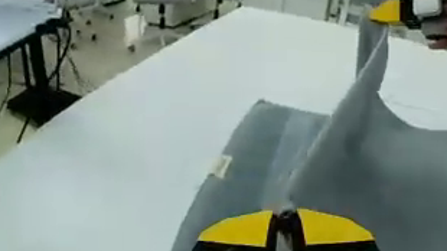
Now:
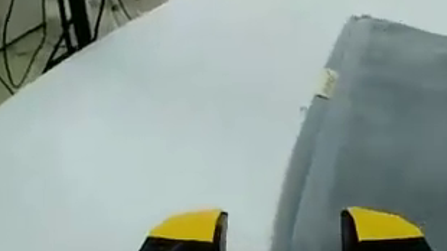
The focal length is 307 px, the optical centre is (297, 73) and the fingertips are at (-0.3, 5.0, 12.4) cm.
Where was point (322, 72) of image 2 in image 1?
[218, 157]
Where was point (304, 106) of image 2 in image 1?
[200, 184]
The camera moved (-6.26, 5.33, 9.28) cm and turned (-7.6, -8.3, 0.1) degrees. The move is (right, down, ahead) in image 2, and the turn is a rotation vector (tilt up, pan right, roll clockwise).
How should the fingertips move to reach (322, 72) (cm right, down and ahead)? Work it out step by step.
Match in image 1: (218, 157)
Lens distortion: small
With the camera's turn undone = (218, 157) rotated by (7.6, 8.3, -0.1) degrees = (266, 113)
Disparity in x = 266 - 322 = -56 px
Pixels from centre = 266 - 297 = -31 px
Depth = (focal length × move right - pixels from centre × move ahead) / disparity = (307 × (-6.26) - (-31) × 9.28) / (-56) = (-1921.82 - (-287.68)) / (-56) = -1634.14 / (-56) = 29.2 cm
Right of the camera = (x - centre x) × depth / focal length = (322 - 297) × 29.2 / 307 = 2.4 cm
Down from the camera = (y - centre y) × depth / focal length = (72 - 73) × 29.2 / 307 = -0.1 cm
Offset = (right, down, depth) - fingertips = (2.4, -0.1, 29.2) - (-0.3, 5.0, 12.4) = (2.7, -5.1, 16.8) cm
Is that point where the fingertips would close? no
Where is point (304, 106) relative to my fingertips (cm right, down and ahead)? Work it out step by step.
Match in image 1: (200, 184)
Lens distortion: too large to triangulate
Depth by eye ≈ 23.6 cm
Right of the camera = (x - centre x) × depth / focal length = (304 - 297) × 23.6 / 307 = 0.5 cm
Down from the camera = (y - centre y) × depth / focal length = (106 - 73) × 23.6 / 307 = 2.5 cm
Offset = (right, down, depth) - fingertips = (0.5, 2.5, 23.6) - (-0.3, 5.0, 12.4) = (0.8, -2.5, 11.2) cm
Is that point where the fingertips would close? no
